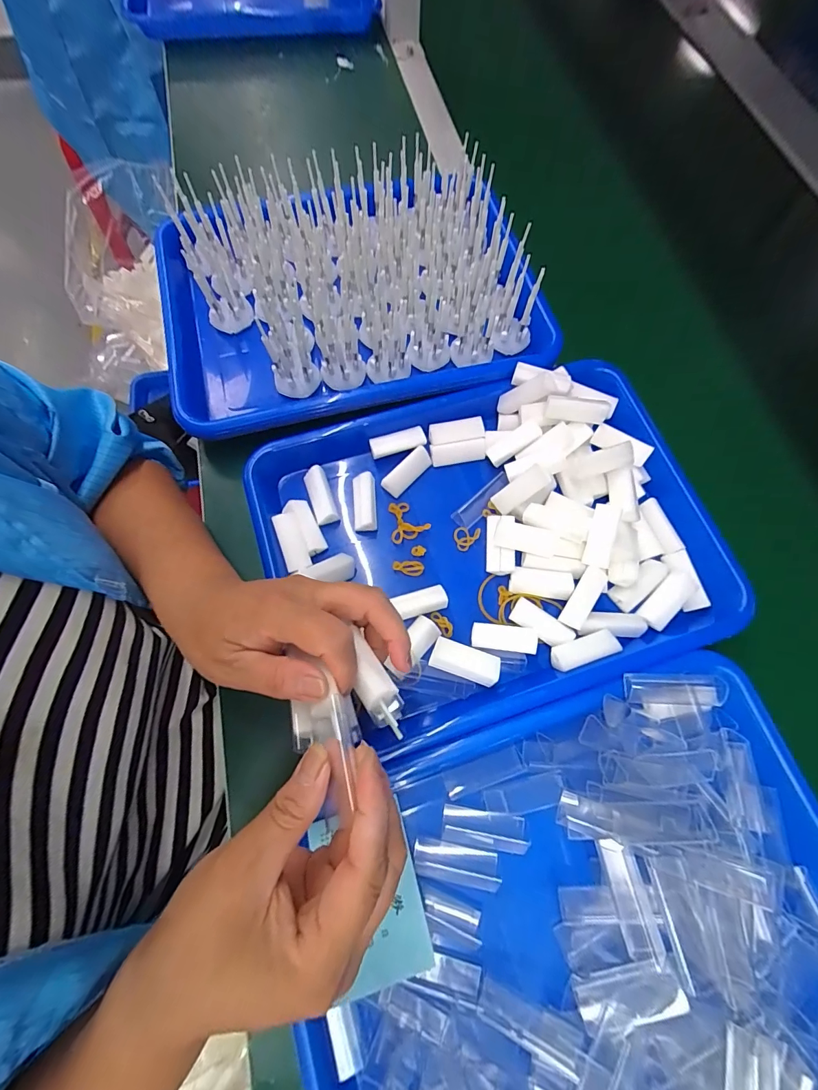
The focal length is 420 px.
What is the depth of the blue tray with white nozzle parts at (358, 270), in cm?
37.3
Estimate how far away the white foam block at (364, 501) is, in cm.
33.9
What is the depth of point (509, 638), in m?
0.296
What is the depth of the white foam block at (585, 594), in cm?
30.9
